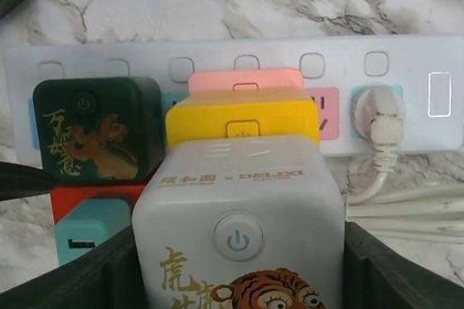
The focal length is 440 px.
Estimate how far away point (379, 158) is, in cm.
25.9
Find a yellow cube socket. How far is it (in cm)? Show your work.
Position in the image: (278, 110)
Edge pixels: (165, 121), (318, 115)
Apparent size = √((318 − 165)² + (121 − 115)²) = 153 px
Physical size ≈ 5.8 cm
Depth = focal length × physical size ÷ apparent size = 440 × 5.8 ÷ 153 = 16.7 cm
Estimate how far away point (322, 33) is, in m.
0.315
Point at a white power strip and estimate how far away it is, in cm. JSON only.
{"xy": [424, 67], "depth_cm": 27.9}
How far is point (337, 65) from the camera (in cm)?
27.9
